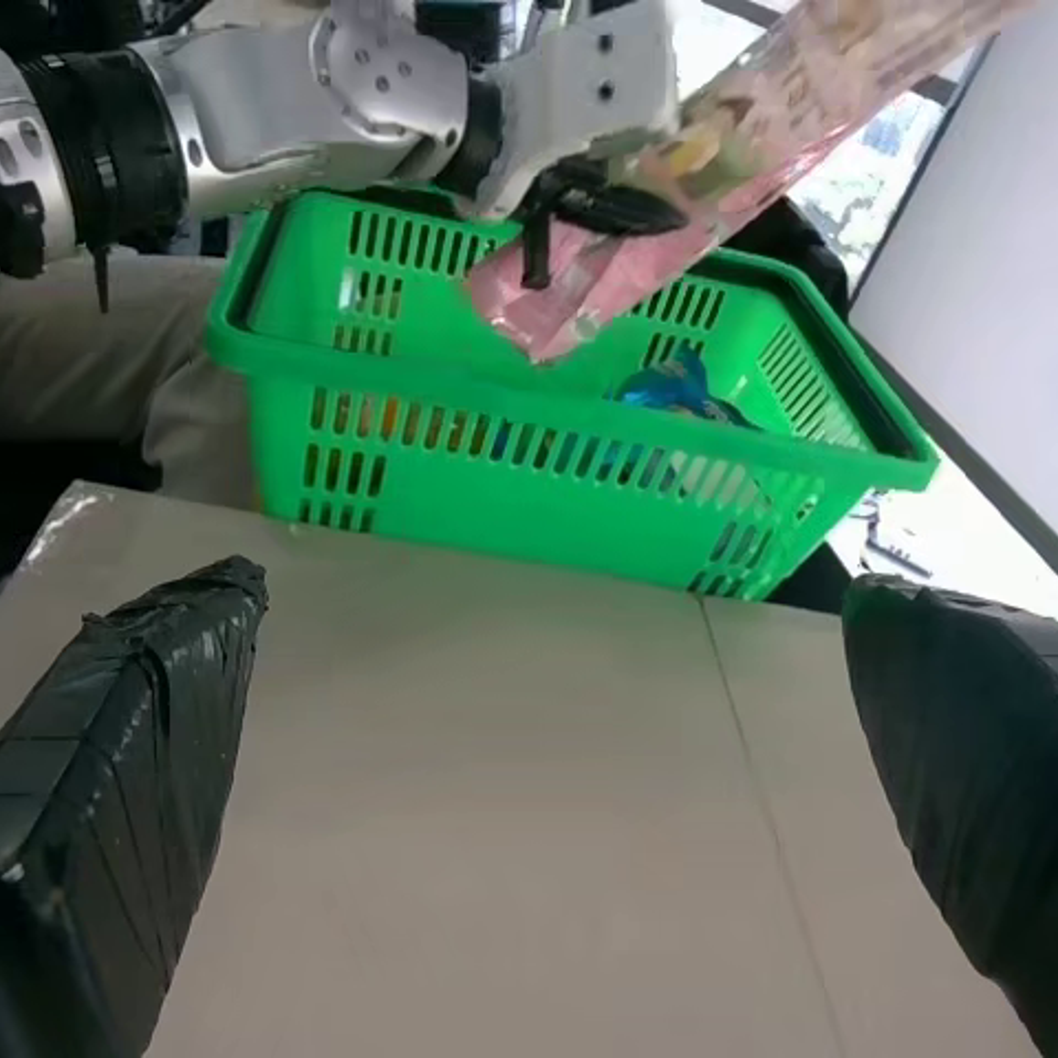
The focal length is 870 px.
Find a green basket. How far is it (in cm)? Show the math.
Pixel: (406, 424)
Endpoints: (210, 332), (935, 461)
Span in pixels = √((935 - 210)² + (461 - 332)²) = 736 px
Real span ≈ 35.9 cm
Depth = focal length × real span / span in pixels = 870 × 35.9 / 736 = 42.4 cm
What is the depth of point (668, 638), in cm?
46.2
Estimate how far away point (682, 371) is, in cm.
68.8
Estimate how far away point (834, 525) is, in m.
0.47
